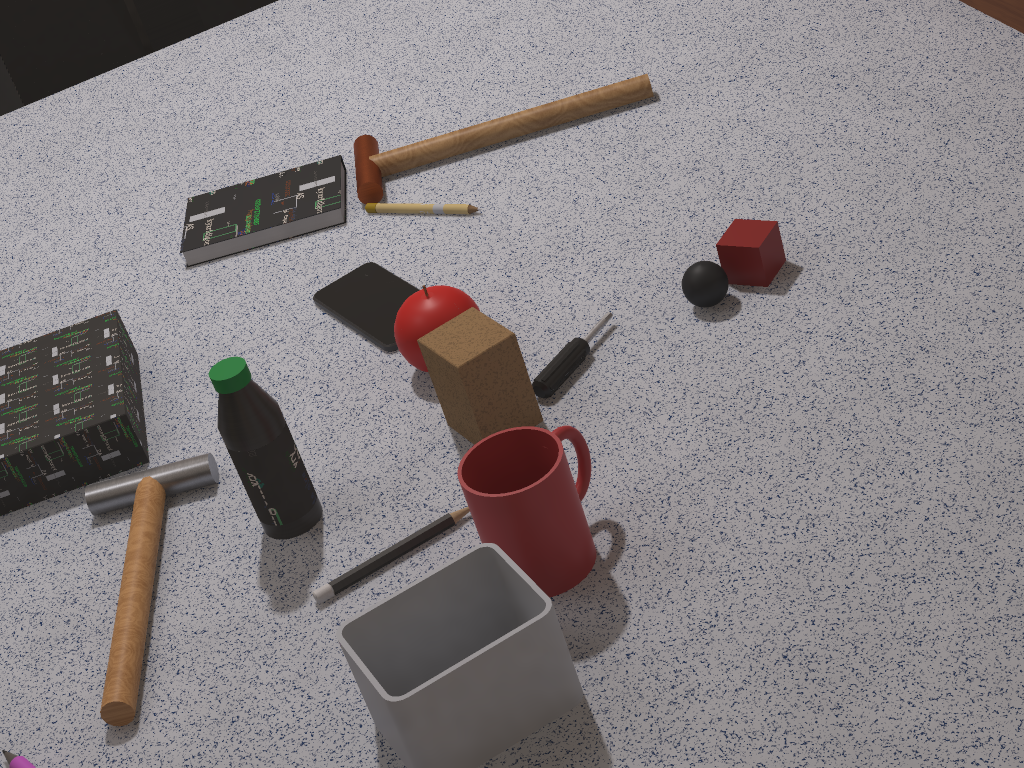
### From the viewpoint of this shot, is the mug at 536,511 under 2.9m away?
yes

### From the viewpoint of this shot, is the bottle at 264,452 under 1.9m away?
yes

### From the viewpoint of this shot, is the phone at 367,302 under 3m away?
yes

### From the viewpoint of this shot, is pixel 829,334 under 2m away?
yes

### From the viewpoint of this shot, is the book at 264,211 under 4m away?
yes

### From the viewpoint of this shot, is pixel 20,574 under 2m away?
yes

